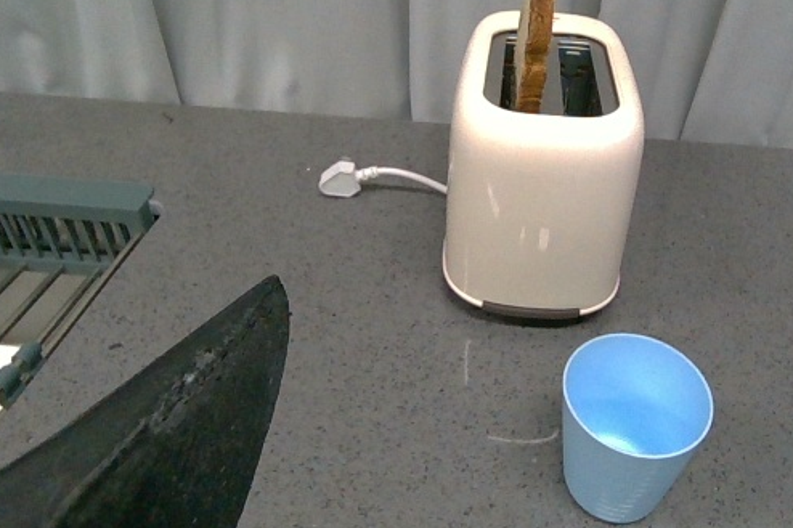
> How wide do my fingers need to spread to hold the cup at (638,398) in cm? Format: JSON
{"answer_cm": 7.5}
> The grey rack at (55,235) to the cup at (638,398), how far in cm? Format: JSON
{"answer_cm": 53.0}
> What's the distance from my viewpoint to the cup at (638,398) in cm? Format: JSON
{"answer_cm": 37.4}
